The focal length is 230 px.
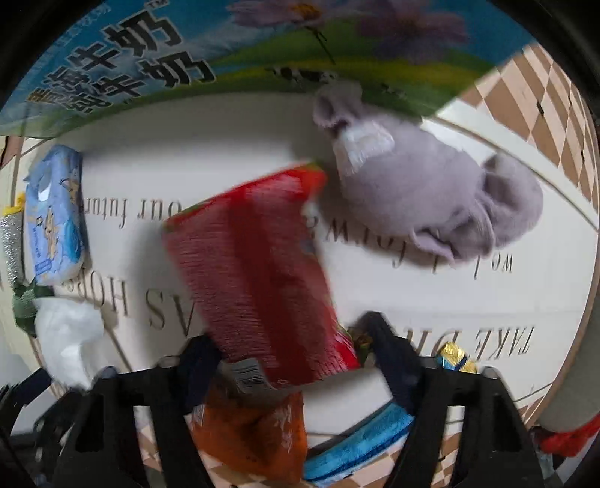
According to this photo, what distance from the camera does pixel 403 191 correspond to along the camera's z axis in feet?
0.217

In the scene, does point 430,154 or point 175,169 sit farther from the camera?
point 175,169

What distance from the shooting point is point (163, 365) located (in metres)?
0.072

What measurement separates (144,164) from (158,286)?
6.8 cm

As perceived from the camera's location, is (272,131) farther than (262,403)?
No

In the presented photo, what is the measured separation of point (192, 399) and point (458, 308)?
138 mm

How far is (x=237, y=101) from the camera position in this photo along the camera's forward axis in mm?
91

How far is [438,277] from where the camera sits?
10.3cm

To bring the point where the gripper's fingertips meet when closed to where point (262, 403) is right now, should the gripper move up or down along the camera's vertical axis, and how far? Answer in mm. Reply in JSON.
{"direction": "down", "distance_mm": 53}

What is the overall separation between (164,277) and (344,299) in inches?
3.71

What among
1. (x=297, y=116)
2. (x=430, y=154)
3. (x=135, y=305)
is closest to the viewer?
(x=430, y=154)

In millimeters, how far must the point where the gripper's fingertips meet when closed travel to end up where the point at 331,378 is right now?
38

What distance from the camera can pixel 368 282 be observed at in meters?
0.105

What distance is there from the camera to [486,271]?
3.98 inches

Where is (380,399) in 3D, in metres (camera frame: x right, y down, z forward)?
(0.051, 0.090, 0.119)

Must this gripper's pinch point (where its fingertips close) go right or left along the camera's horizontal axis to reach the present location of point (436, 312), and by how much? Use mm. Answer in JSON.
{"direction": "right", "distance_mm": 73}

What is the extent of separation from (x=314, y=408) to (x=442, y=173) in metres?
0.140

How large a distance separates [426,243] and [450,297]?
0.051 m

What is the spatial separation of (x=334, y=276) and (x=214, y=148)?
8.3 centimetres

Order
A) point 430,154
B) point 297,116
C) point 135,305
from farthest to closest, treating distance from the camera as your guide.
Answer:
point 135,305, point 297,116, point 430,154

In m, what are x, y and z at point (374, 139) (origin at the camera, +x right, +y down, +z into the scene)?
(0.024, -0.037, 0.064)

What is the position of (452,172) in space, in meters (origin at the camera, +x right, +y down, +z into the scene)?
(0.053, -0.029, 0.063)

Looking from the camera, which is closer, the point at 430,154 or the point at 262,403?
the point at 430,154

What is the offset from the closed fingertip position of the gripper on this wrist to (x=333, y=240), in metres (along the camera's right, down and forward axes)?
(0.014, -0.044, -0.027)

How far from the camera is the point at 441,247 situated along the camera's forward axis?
0.257ft

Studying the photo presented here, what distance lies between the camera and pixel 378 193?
6.9cm

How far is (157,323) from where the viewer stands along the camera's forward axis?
0.114 meters
